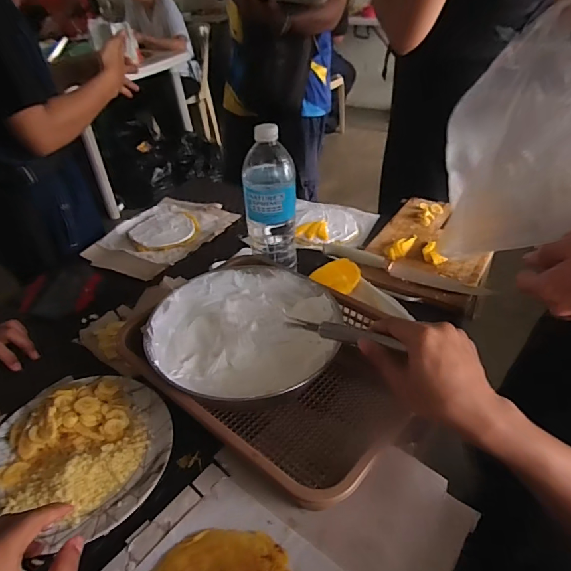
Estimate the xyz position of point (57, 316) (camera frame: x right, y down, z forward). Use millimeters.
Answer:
(-378, 53, 655)

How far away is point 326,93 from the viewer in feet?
4.374

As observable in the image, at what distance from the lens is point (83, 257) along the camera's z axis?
774mm

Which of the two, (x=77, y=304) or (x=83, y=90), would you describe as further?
(x=83, y=90)

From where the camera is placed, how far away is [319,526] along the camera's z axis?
37.7 centimetres

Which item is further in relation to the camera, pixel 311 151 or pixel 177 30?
pixel 177 30

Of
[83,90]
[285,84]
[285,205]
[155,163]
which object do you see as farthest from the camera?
[155,163]

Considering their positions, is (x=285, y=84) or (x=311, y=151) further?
(x=311, y=151)

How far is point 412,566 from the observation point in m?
0.353

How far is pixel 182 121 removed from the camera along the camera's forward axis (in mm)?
2397

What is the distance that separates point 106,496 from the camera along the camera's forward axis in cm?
39.8

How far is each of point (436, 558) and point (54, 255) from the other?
80.3 cm

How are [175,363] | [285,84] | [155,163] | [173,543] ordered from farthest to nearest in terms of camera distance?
[155,163] > [285,84] > [175,363] > [173,543]

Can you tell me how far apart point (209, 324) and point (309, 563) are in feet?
1.020

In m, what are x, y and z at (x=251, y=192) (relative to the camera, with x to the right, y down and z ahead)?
(-0.049, -0.129, 0.602)

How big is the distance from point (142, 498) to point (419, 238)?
0.635 metres

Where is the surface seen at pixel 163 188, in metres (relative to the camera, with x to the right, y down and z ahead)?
(-0.657, -0.502, 2.229)

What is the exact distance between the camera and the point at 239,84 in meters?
1.291

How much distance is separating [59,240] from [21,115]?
0.726 ft

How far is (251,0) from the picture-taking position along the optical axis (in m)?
0.947

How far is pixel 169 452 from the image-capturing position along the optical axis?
1.418ft

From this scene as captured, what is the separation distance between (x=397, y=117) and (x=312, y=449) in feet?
2.588

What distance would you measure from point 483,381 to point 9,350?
589 millimetres
